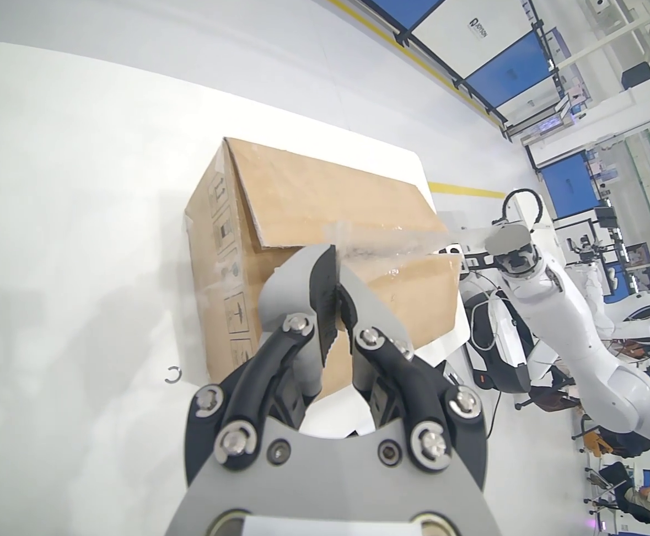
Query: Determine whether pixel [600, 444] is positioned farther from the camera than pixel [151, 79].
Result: yep
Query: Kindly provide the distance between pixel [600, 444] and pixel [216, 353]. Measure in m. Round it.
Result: approx. 5.2 m
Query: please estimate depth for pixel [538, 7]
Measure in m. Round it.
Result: approx. 3.2 m
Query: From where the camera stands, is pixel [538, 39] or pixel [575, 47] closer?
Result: pixel [538, 39]
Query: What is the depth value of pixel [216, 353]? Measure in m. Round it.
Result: approx. 0.3 m
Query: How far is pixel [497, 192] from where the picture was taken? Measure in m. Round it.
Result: approx. 3.5 m
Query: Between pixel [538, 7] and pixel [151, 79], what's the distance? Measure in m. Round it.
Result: approx. 5.6 m
